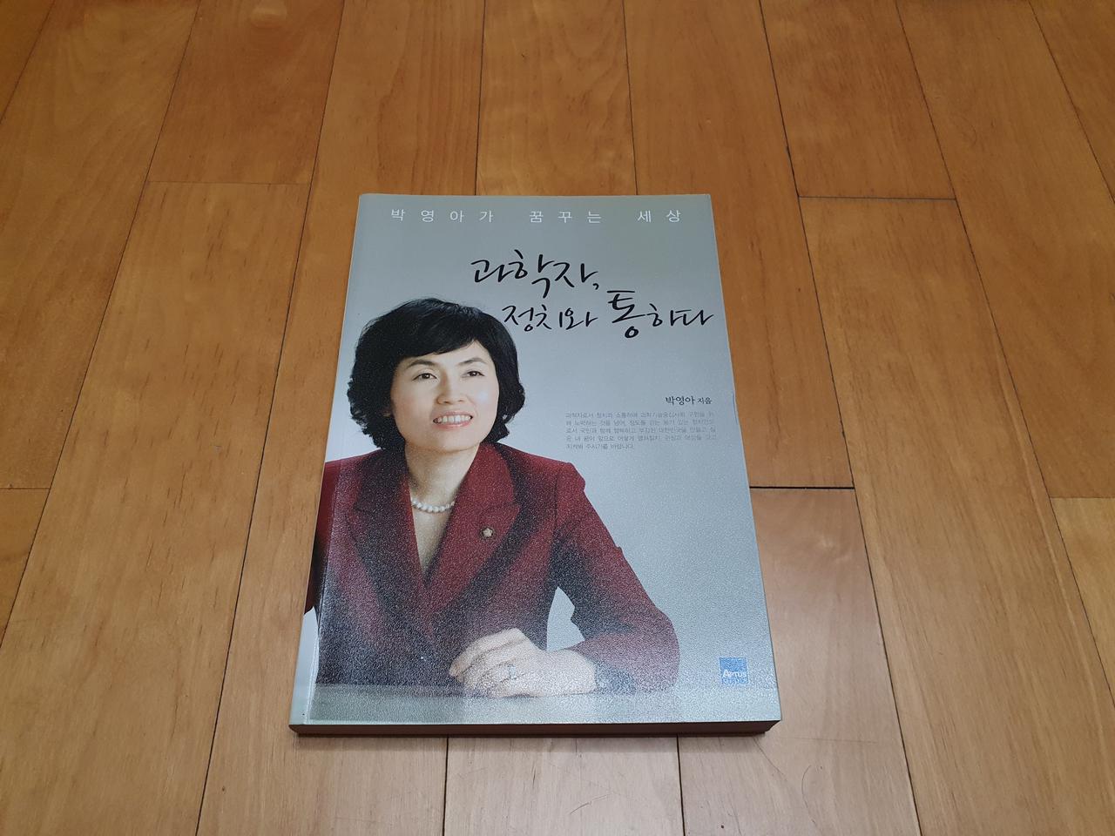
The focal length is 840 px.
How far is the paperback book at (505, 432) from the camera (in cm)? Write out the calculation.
Endpoints: (533, 196), (533, 732)
True size ≈ 20.5 cm
Size in the image = 732 - 196 = 536 px
Depth = focal length · true size / size in the image = 840 · 20.5 / 536 = 32.1 cm
